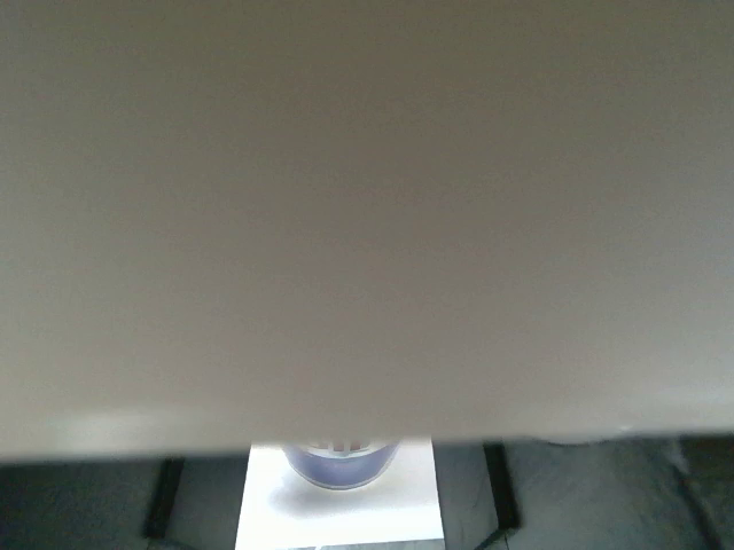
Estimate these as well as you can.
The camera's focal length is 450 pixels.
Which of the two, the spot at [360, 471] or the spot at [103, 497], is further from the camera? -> The spot at [360, 471], I'd say.
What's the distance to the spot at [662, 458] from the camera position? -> Depth: 0.037 m.
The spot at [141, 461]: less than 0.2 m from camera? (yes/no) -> Yes.
